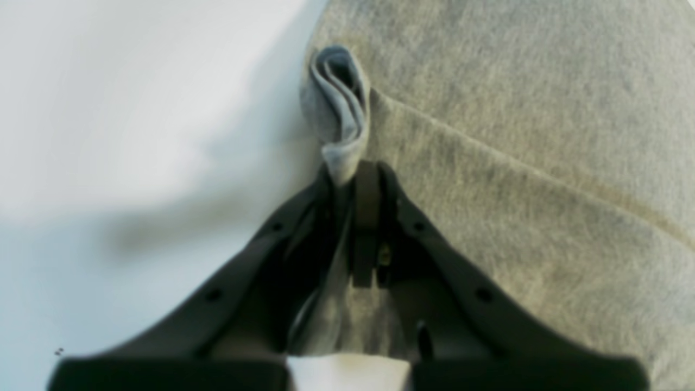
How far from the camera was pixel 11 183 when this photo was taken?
117 millimetres

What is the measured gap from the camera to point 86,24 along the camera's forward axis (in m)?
0.129

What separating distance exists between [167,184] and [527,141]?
0.183 meters

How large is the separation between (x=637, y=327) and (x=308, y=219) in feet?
0.642

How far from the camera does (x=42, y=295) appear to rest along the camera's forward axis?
0.376 ft

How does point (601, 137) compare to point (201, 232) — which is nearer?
point (201, 232)

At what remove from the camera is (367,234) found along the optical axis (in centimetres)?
9.8

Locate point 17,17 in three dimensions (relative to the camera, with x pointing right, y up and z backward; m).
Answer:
(-0.145, 0.078, -0.122)

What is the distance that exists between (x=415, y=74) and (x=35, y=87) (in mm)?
171

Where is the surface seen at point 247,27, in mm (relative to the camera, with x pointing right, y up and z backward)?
(-52, 84, -145)

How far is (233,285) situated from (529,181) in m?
0.148

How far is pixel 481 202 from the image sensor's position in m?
0.150

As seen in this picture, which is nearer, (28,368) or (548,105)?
(28,368)

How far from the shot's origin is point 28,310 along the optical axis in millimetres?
113

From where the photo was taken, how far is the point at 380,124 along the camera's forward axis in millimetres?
143

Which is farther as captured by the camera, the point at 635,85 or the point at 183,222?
the point at 635,85

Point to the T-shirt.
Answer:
(515, 162)

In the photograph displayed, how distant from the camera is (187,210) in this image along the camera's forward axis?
5.10 inches
